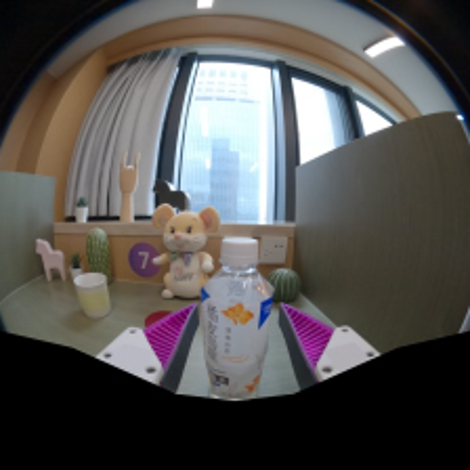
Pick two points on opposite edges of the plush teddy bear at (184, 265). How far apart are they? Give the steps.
Actual size ≈ 22.6 cm
Endpoints: (183, 297), (186, 213)
Size in pixels = √((186 − 183)² + (297 − 213)²) = 84 px
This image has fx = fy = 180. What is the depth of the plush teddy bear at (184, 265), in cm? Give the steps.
Distance = focal length × actual size ÷ size in pixels = 180 × 22.6 ÷ 84 = 48.4 cm
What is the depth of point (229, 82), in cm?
108.3
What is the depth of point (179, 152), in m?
1.032
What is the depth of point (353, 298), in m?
0.290
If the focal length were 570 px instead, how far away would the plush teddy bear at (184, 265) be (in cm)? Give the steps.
Distance = focal length × actual size ÷ size in pixels = 570 × 22.6 ÷ 84 = 153.4 cm
